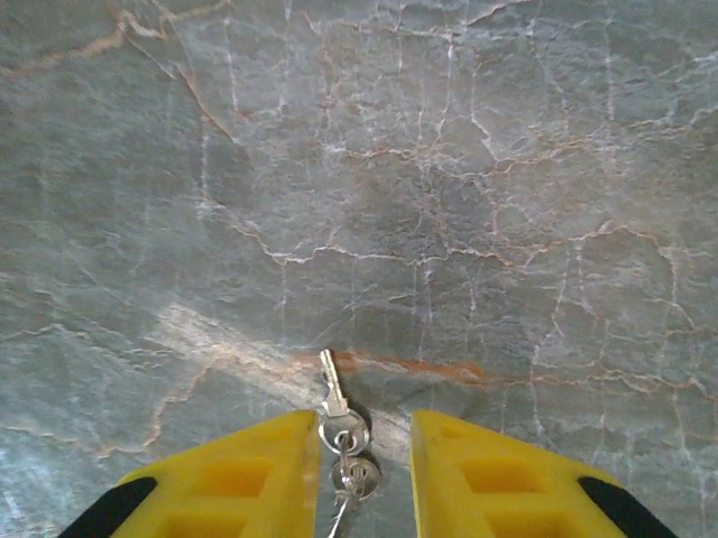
(1) Checking: how far is the spot at pixel (691, 80) from my camera right now? Answer in a sentence.
Solution: It's roughly 98 millimeters from the lens.
(2) depth from camera for the key near (332, 382)
Answer in a sentence.
Solution: I'd say 120 millimeters.
(3) What's the depth to the grey marbled counter near (449, 168)? Answer in a sentence.
Solution: I'd say 109 millimeters.
(4) Which is more close to camera, the spot at pixel (670, 160) or the spot at pixel (57, 259)? Answer in a sentence.
Solution: It's the spot at pixel (670, 160).
(5) Depth estimate for the spot at pixel (371, 417), please. Tell me briefly.
Solution: 121 millimeters or so.
(6) I want to know how far the key near (332, 382) is from the spot at pixel (691, 80). Tell me briefly.
Solution: About 113 millimeters.
(7) What's the depth to the spot at pixel (353, 34)? Answer in a sentence.
Solution: It's 109 millimeters away.
